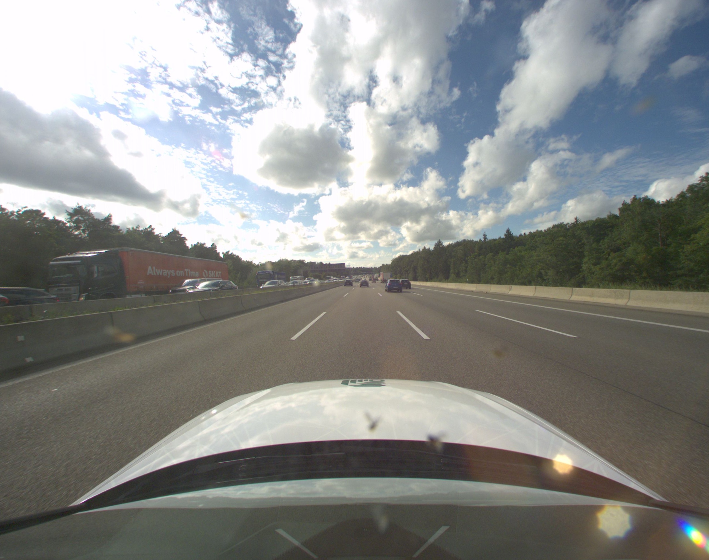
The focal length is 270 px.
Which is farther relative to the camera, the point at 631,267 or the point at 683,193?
the point at 683,193

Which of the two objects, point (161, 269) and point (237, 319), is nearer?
point (237, 319)

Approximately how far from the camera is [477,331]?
7502 mm

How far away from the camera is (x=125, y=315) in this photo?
712 centimetres

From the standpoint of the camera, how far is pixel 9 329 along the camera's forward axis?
4787mm

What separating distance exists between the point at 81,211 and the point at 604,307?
242 feet

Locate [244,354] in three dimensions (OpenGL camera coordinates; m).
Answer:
(-2.40, -1.57, -5.56)

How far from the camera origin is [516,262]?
75457mm

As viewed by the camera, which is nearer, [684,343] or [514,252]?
[684,343]

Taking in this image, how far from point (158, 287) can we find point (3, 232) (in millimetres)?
40181

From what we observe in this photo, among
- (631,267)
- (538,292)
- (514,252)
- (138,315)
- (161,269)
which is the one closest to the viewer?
(138,315)

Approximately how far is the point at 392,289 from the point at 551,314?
19324 mm

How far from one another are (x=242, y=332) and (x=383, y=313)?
6026mm

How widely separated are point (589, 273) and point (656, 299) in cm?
4078

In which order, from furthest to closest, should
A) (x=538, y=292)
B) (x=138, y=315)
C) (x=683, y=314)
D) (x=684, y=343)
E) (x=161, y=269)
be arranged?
(x=161, y=269) > (x=538, y=292) > (x=683, y=314) > (x=138, y=315) > (x=684, y=343)

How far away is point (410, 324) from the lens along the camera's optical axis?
8767 mm

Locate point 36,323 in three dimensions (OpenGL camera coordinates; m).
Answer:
(-6.30, -0.86, -5.17)

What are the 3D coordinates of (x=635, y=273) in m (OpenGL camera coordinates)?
(36.56, 0.70, -35.13)

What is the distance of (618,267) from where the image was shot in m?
36.7

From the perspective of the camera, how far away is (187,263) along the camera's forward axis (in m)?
24.8

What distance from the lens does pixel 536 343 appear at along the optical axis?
6019mm

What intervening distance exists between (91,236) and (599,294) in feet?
240

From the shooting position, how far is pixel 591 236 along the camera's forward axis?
71.7m
